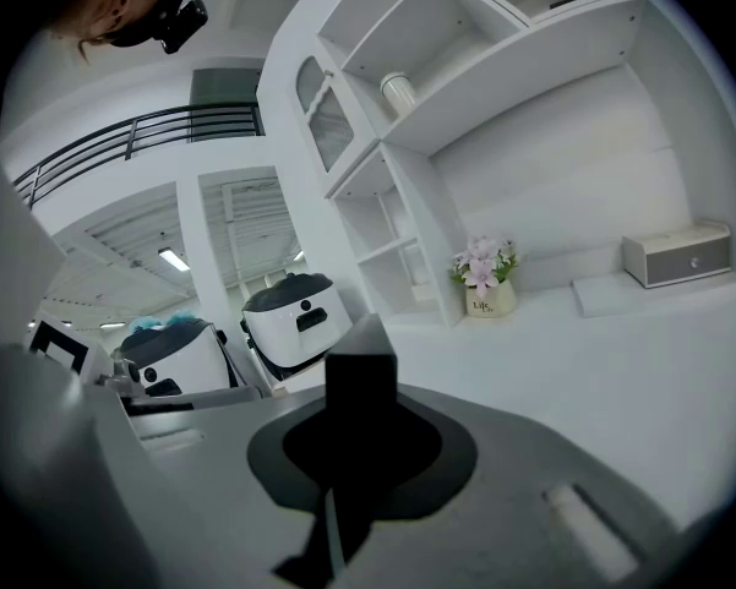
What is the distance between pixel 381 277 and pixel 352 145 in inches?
17.01

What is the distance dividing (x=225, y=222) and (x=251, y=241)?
1129mm

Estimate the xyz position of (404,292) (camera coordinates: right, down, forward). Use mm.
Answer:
(147, -10, 730)

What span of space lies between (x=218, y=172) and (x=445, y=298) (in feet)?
6.902

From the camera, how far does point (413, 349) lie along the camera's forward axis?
1.350 ft

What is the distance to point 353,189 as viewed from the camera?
1.842 ft

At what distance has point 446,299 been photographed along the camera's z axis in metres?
0.427

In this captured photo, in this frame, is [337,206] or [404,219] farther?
[404,219]

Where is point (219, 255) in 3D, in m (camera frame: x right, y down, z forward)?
(-2.955, -0.772, 3.087)

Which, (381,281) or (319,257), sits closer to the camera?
(381,281)

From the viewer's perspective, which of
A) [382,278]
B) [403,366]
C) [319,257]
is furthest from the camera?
[319,257]

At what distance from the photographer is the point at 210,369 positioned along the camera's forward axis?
23.09 inches

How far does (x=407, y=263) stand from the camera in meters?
0.763

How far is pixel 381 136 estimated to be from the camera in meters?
0.362

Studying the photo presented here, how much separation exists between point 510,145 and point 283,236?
428.1 cm

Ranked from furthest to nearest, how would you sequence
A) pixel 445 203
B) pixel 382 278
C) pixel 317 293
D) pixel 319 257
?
pixel 319 257 > pixel 317 293 > pixel 382 278 > pixel 445 203

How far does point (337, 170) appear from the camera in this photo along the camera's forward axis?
0.497 m

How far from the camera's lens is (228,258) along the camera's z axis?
3.384 meters

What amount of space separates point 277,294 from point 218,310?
83.1 centimetres

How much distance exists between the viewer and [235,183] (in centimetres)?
164.5

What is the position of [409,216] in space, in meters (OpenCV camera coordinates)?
(0.095, -0.180, 0.399)

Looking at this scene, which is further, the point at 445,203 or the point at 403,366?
the point at 445,203

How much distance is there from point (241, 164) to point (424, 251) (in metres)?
2.024
